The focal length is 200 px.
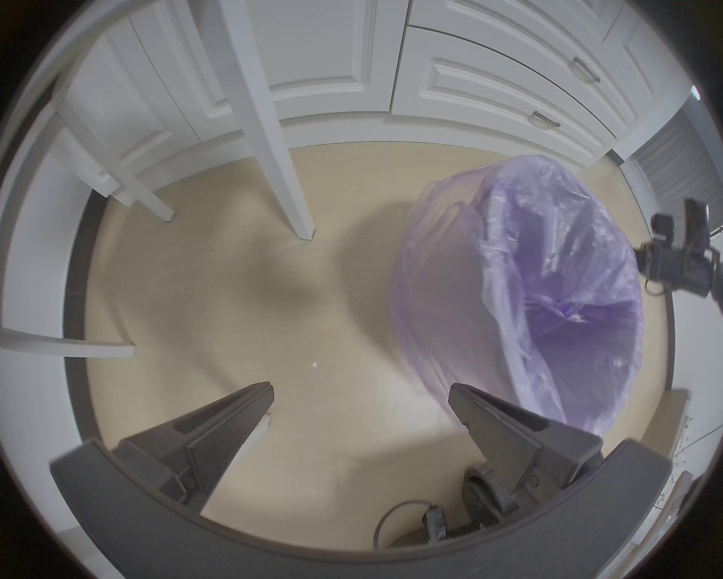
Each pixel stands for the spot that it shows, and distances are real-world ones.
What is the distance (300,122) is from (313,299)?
1.189ft

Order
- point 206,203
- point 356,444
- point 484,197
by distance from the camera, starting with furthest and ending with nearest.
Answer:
point 206,203
point 356,444
point 484,197

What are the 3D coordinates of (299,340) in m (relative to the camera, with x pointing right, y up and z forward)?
(-0.098, -0.081, 0.303)

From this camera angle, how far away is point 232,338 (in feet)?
0.974

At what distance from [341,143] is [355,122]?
65 mm

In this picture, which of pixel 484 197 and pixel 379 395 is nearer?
pixel 484 197

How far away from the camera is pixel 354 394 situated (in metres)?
0.291

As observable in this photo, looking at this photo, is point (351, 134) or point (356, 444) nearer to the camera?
point (356, 444)

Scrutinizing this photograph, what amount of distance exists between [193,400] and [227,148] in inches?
21.00

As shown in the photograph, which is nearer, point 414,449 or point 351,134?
point 414,449

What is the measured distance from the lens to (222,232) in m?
0.334

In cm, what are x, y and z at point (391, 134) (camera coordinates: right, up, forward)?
(7.1, 36.3, 37.7)

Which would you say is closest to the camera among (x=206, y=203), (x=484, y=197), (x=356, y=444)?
(x=484, y=197)

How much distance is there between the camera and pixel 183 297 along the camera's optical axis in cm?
30.4

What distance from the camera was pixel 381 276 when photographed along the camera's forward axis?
1.083 ft

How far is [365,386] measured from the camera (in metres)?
0.294

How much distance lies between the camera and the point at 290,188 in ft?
0.681

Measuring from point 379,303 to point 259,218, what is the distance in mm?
280

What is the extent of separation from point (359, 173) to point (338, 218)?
4.83 inches

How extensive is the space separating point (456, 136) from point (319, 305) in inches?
20.18

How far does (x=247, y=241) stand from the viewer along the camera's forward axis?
13.07 inches

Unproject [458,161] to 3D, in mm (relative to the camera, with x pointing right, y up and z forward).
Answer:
(244, 321, 400)

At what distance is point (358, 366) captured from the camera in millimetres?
300
